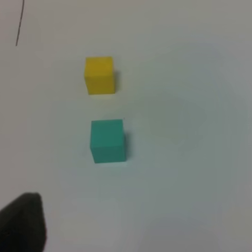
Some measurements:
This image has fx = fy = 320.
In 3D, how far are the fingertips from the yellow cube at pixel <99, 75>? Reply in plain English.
Roughly 35 cm.
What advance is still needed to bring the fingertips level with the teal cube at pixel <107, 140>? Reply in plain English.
24 cm from the fingertips.
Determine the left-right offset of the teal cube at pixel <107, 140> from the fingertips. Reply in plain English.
4 cm to the left, more or less.
